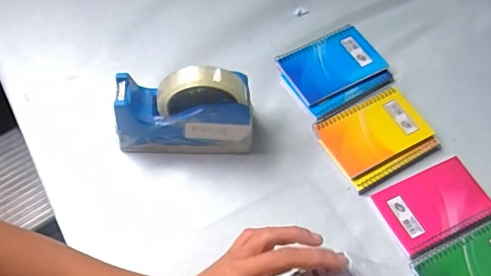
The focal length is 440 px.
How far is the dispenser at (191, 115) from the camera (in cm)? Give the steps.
Endpoints: (113, 110), (252, 110)
True span ~ 15.8 cm
Span in the image = 252 - 113 = 139 px
Depth = focal length * true span / span in the image = 440 * 15.8 / 139 = 50.0 cm
